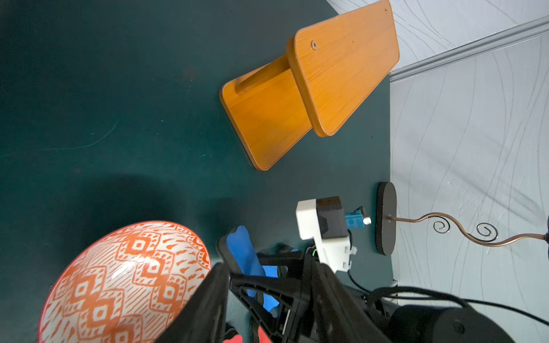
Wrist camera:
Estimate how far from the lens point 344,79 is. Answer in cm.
21.3 centimeters
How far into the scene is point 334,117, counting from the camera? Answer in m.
0.199 meters
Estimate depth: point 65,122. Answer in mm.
170 millimeters
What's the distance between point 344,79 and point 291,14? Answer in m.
0.245 meters
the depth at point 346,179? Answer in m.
0.481 meters
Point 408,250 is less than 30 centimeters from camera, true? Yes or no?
no
